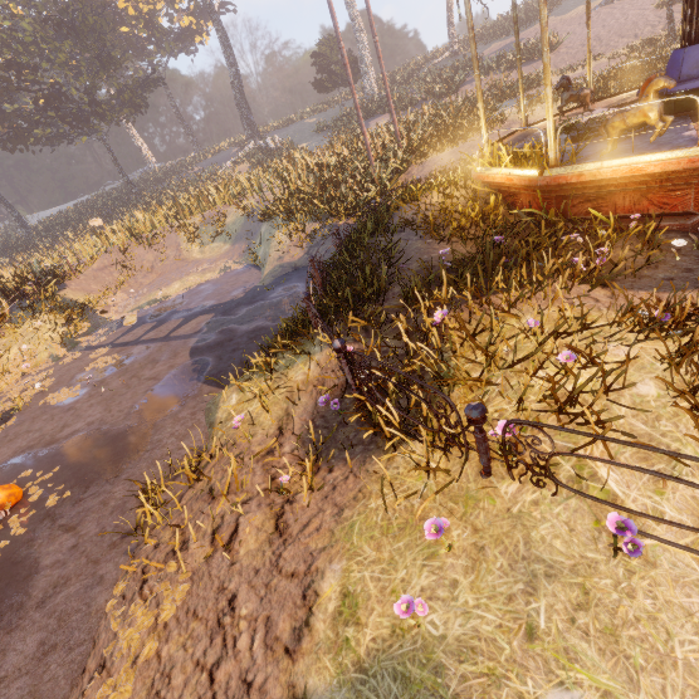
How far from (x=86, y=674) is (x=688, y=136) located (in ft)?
33.1

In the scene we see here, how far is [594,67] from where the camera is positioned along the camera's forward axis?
20397mm

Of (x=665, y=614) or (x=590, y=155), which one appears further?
(x=590, y=155)

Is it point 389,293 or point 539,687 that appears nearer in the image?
point 539,687

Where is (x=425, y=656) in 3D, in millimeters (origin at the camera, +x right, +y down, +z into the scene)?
(484, 1977, 2639)

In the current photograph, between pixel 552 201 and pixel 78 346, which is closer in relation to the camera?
pixel 552 201

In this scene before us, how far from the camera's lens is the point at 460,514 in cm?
327

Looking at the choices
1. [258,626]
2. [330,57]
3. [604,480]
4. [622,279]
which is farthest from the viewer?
[330,57]

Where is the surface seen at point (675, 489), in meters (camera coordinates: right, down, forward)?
(2.32, 0.99, 2.95)

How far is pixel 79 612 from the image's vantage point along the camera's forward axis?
431 centimetres

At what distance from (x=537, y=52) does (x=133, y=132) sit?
51649 mm

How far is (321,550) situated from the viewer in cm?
372

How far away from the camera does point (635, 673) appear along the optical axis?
2.26 metres

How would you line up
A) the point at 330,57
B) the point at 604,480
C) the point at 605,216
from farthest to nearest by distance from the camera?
the point at 330,57
the point at 605,216
the point at 604,480

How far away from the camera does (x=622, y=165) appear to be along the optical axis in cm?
566

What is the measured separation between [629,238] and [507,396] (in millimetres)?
4280

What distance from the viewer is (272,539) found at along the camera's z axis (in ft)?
13.4

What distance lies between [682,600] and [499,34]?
48.6 m

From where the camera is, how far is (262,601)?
3.58 metres

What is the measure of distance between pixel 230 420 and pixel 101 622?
9.26ft

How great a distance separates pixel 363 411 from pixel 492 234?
14.4ft

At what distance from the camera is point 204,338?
10104mm

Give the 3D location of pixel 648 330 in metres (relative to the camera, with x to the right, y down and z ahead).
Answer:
(2.89, -0.19, 3.98)
